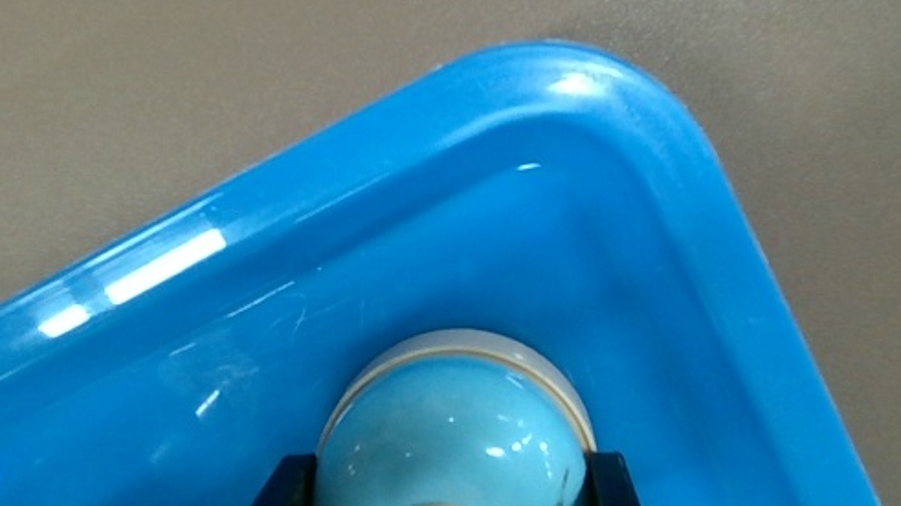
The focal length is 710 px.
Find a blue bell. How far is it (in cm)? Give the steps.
Pixel: (459, 488)
Edges: (315, 478), (586, 499)
Apparent size = √((586 − 315)² + (499 − 478)²) = 272 px
Physical size ≈ 5.3 cm
Depth = focal length × physical size ÷ apparent size = 710 × 5.3 ÷ 272 = 13.8 cm
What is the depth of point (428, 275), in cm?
16.5
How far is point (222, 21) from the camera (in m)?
0.162
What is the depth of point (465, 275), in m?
0.165
